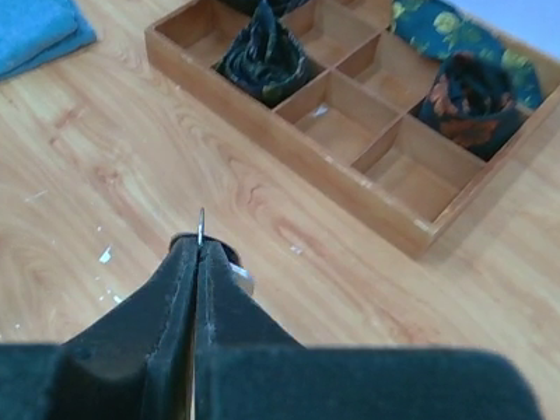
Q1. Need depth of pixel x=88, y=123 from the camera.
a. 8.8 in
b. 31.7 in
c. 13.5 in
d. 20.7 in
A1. d

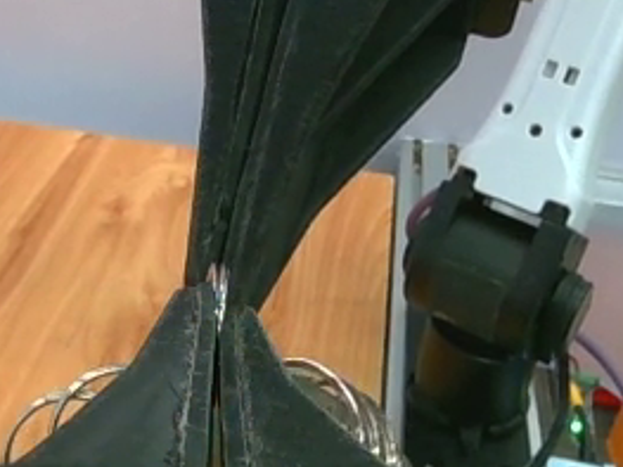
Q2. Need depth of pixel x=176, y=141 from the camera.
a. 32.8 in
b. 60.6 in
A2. a

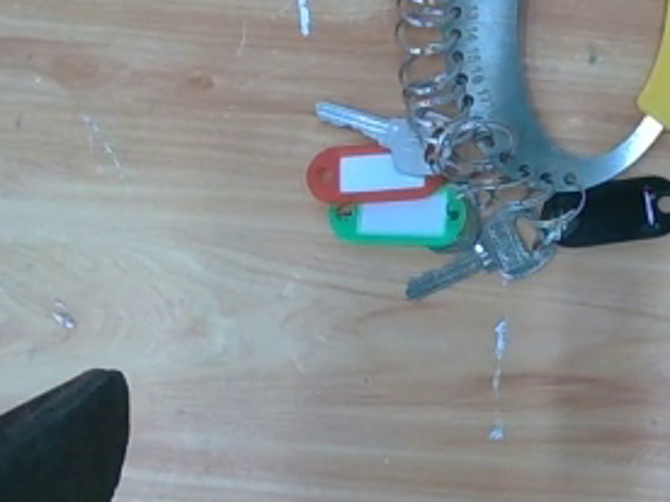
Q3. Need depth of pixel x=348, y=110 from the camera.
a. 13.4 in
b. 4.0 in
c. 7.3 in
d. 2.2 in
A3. a

